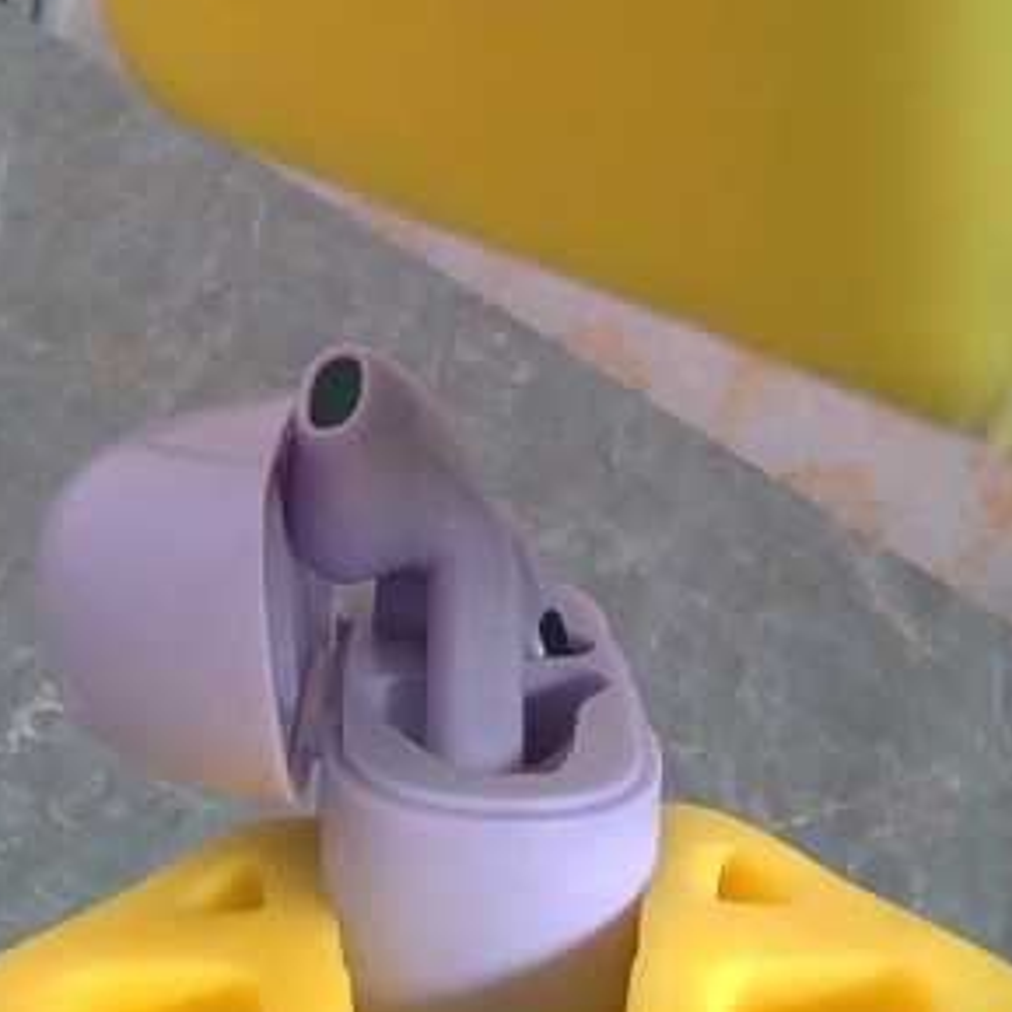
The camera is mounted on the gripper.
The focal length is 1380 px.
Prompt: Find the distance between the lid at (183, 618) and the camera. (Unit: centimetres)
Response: ~7.6 centimetres

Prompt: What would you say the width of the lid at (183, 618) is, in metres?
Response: ~0.017 metres

